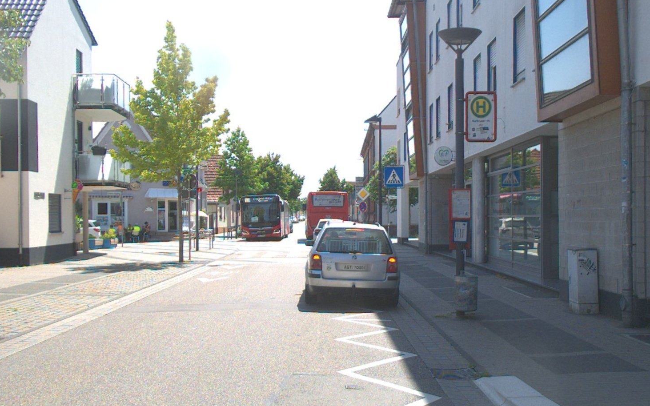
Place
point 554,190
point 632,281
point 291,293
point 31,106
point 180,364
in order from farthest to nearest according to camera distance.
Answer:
point 31,106 → point 554,190 → point 291,293 → point 632,281 → point 180,364

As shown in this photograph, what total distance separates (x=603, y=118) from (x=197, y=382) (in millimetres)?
7700

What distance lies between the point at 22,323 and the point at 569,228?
923 centimetres

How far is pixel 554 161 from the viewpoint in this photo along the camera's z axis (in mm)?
15777

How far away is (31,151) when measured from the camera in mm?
24613

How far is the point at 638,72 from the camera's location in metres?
9.91

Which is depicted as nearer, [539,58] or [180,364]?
[180,364]

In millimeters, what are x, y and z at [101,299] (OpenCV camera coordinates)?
(-4455, 1836, 14369)

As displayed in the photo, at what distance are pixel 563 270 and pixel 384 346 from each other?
5769 mm

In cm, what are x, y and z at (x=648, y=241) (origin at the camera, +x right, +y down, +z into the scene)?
(445, 51, 975)

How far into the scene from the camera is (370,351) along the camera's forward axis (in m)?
8.31

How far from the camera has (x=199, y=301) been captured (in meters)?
13.4

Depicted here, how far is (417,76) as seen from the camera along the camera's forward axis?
30.1m

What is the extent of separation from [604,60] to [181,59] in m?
18.5

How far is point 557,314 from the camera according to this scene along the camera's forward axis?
11.0 m

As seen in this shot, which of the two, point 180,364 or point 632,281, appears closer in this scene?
point 180,364

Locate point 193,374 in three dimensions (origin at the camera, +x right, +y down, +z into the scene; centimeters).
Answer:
(-128, 160, 701)

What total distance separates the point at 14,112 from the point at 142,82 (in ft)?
14.1

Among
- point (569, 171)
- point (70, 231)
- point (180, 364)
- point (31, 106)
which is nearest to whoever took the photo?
point (180, 364)

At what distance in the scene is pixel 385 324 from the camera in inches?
417

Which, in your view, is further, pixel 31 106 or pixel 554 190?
pixel 31 106

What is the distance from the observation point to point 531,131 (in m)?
15.4

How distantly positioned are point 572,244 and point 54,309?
9180mm
